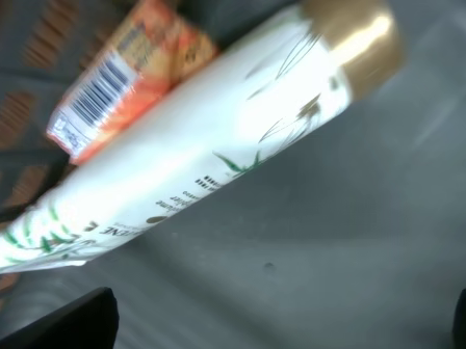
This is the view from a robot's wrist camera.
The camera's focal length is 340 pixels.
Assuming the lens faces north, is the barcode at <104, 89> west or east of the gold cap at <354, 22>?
west
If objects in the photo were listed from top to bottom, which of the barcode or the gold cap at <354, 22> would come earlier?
the gold cap
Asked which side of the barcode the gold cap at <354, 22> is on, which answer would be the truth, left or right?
right
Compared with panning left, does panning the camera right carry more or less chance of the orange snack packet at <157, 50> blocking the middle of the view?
less
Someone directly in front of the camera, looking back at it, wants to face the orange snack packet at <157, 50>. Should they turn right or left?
right
